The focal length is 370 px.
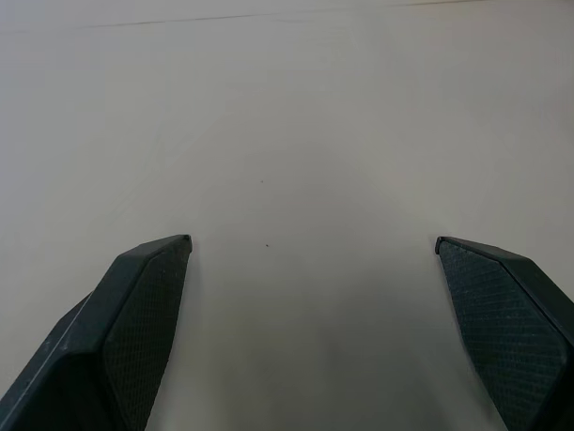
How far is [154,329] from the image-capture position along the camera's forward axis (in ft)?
0.240

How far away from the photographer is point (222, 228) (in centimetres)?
11.5

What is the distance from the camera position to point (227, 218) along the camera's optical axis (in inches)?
4.64

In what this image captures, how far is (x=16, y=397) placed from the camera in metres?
0.052

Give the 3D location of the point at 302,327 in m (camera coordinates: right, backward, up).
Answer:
(0.004, -0.095, -0.029)

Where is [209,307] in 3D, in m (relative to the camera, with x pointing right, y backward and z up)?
(-0.021, -0.099, -0.025)

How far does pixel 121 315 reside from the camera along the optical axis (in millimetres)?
61

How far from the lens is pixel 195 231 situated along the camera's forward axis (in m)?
0.114

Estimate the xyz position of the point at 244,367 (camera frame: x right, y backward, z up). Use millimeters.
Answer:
(-10, -88, -37)

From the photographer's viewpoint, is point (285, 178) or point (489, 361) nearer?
point (489, 361)

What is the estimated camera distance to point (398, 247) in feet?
0.367

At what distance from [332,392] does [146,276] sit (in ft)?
0.164

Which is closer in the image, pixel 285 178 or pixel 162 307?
pixel 162 307

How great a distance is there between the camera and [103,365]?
2.22 inches

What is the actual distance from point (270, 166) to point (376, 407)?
8.1 cm

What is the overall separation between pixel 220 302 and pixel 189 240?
0.020 m

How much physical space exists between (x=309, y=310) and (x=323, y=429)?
0.092 ft

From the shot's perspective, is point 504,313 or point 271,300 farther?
point 271,300

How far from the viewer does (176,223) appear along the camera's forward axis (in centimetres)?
11.5

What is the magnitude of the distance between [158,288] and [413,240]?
2.97 inches

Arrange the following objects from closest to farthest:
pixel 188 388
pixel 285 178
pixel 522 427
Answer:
1. pixel 522 427
2. pixel 188 388
3. pixel 285 178

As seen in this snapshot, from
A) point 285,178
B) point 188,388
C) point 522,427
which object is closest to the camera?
point 522,427
